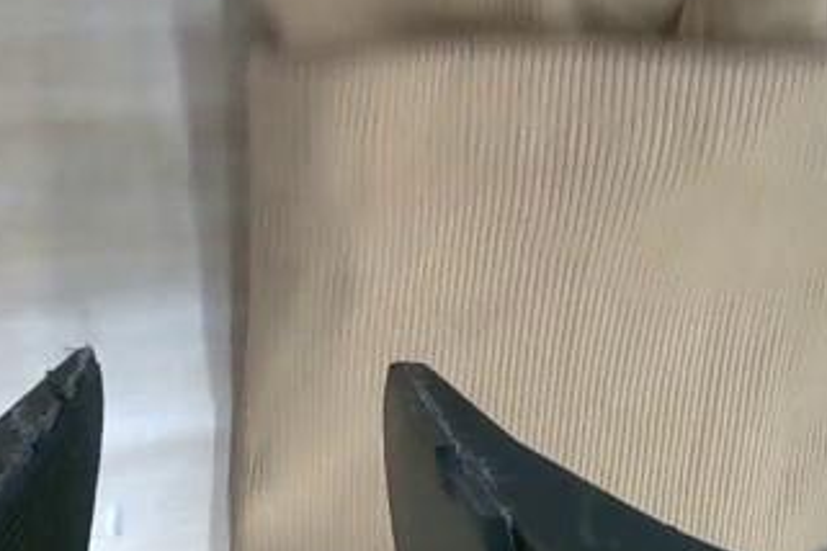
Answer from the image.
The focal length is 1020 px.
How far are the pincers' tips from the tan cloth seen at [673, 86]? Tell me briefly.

The tan cloth seen at [673, 86] lies roughly 9.1 cm from the fingertips.

